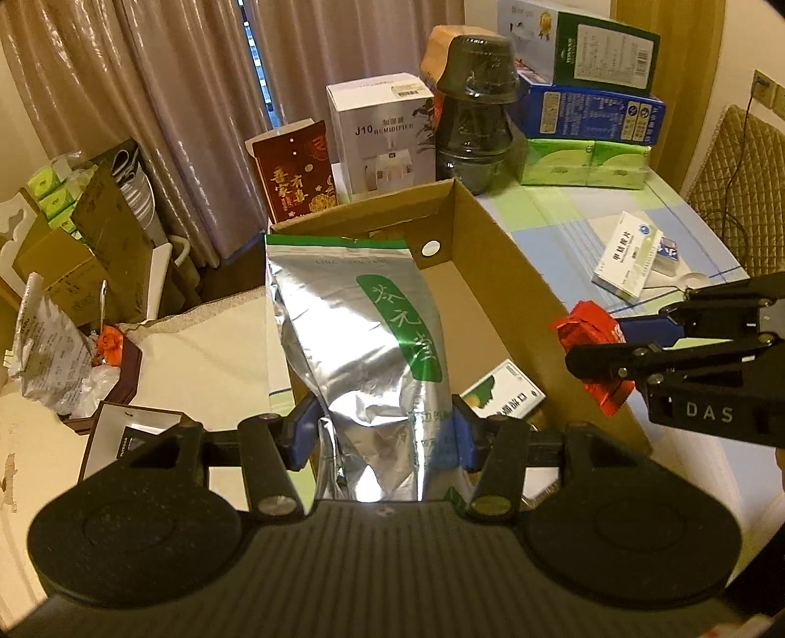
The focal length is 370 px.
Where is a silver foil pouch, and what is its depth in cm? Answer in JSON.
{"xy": [358, 322], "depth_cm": 13.8}
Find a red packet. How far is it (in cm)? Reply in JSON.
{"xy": [587, 324], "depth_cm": 17.3}
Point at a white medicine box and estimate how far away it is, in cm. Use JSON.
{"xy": [385, 136], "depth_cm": 46.4}
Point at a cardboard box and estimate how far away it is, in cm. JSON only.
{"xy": [497, 306], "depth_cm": 38.5}
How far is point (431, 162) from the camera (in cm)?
51.7
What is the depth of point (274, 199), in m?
0.485
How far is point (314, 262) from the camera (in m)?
0.156
